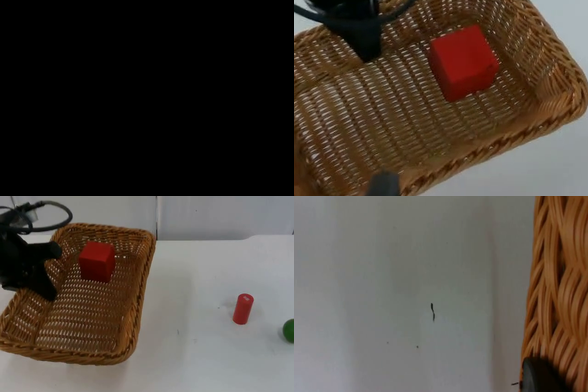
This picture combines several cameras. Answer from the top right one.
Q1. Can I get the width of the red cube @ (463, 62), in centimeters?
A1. 7.4 cm.

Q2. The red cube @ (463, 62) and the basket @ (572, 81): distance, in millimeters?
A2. 115 mm.

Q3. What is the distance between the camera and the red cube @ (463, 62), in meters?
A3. 0.517 m.

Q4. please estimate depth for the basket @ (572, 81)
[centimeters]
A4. 46.3 cm.

